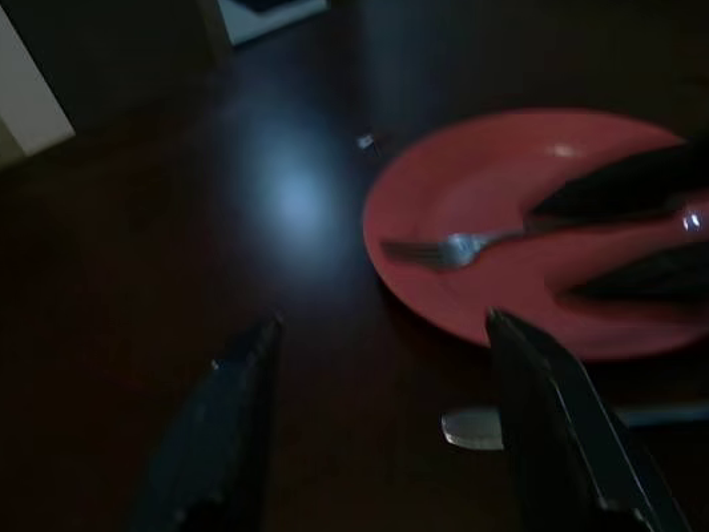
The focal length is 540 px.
farther from camera (point (554, 462) vs point (415, 269)):
point (415, 269)
range to point (479, 123):
38 cm
point (554, 462) ↔ point (479, 123) distance:
34 cm
point (663, 347) depth:
23 cm
lens-to-point (349, 301) distance:
30 cm
